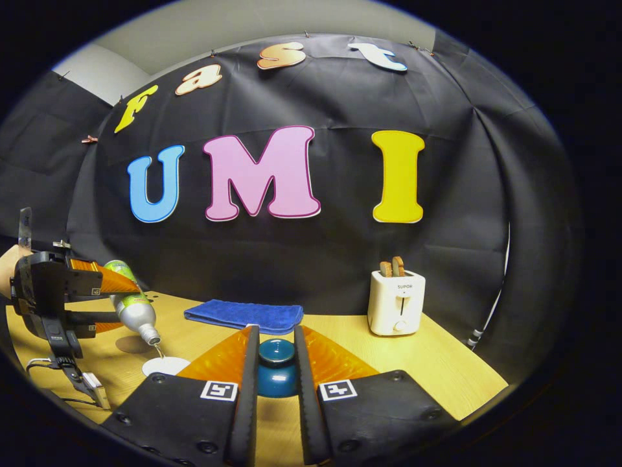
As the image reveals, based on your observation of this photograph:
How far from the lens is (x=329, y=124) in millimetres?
607

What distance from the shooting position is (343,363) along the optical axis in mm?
87

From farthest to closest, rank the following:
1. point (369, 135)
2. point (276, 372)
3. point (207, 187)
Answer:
1. point (207, 187)
2. point (369, 135)
3. point (276, 372)

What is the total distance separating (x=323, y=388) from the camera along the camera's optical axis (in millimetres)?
61

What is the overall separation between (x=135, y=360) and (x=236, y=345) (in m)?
0.420

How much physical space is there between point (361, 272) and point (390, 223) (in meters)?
0.195

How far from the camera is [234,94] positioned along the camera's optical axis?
2.244ft

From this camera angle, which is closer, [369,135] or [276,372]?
[276,372]

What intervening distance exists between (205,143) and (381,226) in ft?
2.446

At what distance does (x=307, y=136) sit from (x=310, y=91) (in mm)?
244

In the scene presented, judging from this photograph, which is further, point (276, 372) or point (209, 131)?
point (209, 131)

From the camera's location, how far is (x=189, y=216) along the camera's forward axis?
2.315 ft

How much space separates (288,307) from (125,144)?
1.378 m

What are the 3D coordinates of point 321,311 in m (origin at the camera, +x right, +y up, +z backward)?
(0.045, -0.307, -0.686)

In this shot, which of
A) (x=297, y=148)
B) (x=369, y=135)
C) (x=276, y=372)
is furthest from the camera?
(x=297, y=148)

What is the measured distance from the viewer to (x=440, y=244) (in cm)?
55.4

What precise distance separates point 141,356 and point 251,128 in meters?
0.875

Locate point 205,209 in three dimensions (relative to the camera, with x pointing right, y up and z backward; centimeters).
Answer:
(-38.3, 10.5, -69.5)

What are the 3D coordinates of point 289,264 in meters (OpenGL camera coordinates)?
(-0.070, -0.117, -0.679)

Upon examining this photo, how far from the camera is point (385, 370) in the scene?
0.299m

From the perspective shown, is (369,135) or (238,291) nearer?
(369,135)

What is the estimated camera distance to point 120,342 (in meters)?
0.290

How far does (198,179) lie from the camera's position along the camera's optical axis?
0.695 metres
